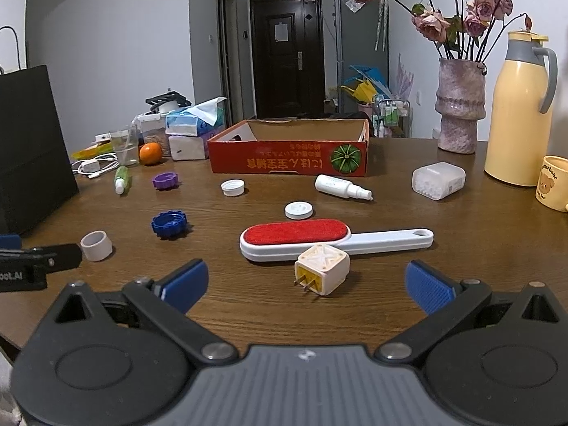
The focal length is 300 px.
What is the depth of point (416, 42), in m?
1.902
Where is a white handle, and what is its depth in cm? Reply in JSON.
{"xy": [408, 239], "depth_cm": 34.7}
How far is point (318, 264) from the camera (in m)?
0.292
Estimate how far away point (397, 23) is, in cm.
237.2
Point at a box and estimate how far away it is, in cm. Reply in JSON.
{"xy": [333, 147], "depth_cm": 56.1}
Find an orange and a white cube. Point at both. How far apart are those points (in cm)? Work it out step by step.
Orange: pixel (152, 151), depth ~ 70.5 cm
White cube: pixel (322, 268), depth ~ 28.6 cm
Offset in the image plane ~ 45.1 cm
Depth offset = 70.5 - 28.6 = 41.9 cm
Straight-line distance = sqrt(offset in the image plane**2 + depth offset**2) = sqrt(45.1**2 + 41.9**2) = 61.6 cm
